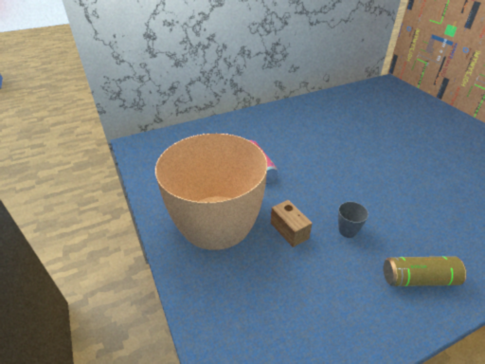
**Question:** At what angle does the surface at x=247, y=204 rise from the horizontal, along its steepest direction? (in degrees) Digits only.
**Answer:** 87

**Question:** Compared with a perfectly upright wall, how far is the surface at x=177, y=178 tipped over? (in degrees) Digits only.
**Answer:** 9

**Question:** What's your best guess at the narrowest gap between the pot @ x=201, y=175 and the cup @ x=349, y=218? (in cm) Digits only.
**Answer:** 16.1

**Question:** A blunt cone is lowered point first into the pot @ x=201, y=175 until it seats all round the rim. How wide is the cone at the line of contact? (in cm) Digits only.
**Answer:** 21.5

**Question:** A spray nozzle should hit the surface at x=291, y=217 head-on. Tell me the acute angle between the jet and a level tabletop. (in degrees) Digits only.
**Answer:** 90

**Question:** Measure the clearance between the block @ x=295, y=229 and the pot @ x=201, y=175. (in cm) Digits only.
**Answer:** 2.6

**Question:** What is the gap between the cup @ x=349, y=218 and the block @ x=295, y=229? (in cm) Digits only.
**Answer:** 6.0

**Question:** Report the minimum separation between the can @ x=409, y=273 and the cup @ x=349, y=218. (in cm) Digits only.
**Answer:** 8.0

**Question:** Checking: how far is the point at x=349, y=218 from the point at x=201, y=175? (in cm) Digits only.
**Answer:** 35.1

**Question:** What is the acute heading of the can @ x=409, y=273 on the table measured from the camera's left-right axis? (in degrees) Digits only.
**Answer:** 1

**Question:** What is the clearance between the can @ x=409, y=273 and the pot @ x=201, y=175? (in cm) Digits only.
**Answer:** 26.2

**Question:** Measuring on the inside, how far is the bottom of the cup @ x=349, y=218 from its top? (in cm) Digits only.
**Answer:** 6.0

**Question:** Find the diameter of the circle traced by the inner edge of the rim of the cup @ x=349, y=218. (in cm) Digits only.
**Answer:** 5.8

